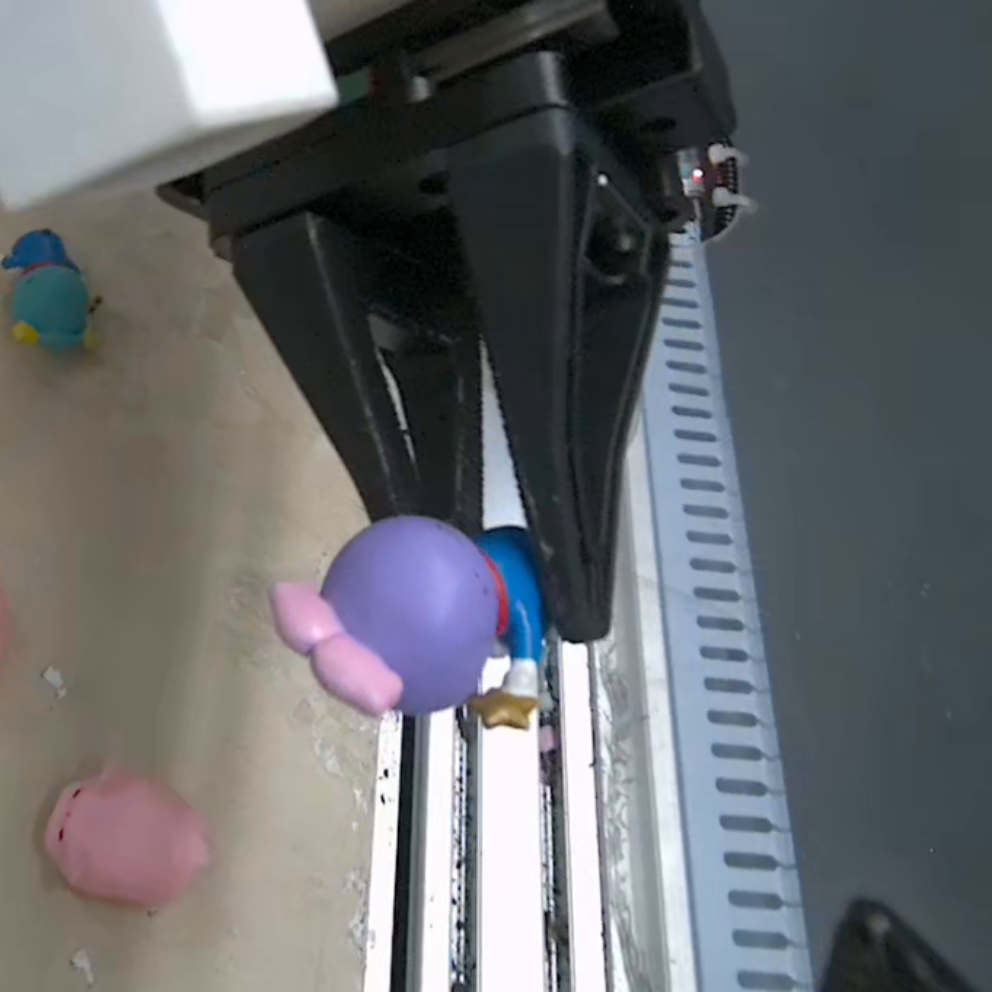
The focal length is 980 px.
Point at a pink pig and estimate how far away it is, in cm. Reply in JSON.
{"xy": [130, 836], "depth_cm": 28.2}
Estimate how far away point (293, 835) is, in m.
0.313
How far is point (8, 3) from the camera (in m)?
0.101
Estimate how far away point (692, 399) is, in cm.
42.2
